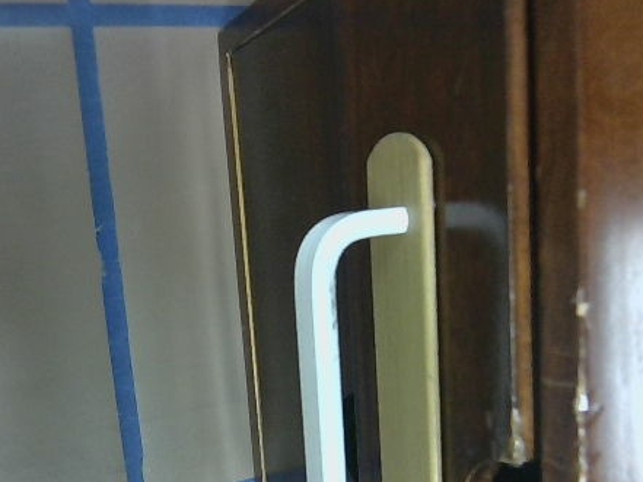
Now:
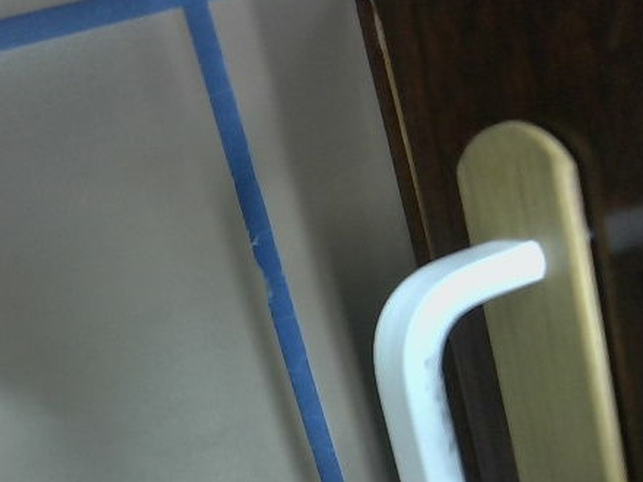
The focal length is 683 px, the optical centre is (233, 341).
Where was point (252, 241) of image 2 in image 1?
[97, 227]
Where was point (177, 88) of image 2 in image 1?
[54, 88]
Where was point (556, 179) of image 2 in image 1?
moved
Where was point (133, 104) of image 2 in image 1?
[13, 92]
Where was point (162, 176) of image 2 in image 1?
[27, 156]
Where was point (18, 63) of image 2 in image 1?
out of view
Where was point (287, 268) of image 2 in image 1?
[123, 256]
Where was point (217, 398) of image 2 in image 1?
[42, 352]
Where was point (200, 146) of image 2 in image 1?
[65, 139]
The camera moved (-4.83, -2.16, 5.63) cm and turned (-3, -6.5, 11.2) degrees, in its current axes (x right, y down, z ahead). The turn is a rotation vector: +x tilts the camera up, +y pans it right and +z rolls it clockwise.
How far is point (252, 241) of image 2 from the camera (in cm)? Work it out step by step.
Same point in image 1: (97, 227)
Lens distortion: small
With the camera's turn undone = (97, 227) rotated by (3, 6.5, -11.2) degrees = (152, 213)
Parallax in x = 152 - 252 = -100 px
Pixels from centre = 152 - 233 = -81 px
Depth = (focal length * move right - pixels from centre * move ahead) / parallax = (683 * (-4.83) - (-81) * 5.63) / (-100) = (-3298.89 - (-456.03)) / (-100) = -2842.86 / (-100) = 28.4 cm
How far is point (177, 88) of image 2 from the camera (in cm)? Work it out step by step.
Same point in image 1: (54, 88)
Lens distortion: small
With the camera's turn undone = (54, 88) rotated by (3, 6.5, -11.2) degrees = (83, 86)
Parallax in x = 83 - 177 = -94 px
Pixels from centre = 83 - 233 = -150 px
Depth = (focal length * move right - pixels from centre * move ahead) / parallax = (683 * (-4.83) - (-150) * 5.63) / (-94) = (-3298.89 - (-844.5)) / (-94) = -2454.39 / (-94) = 26.1 cm
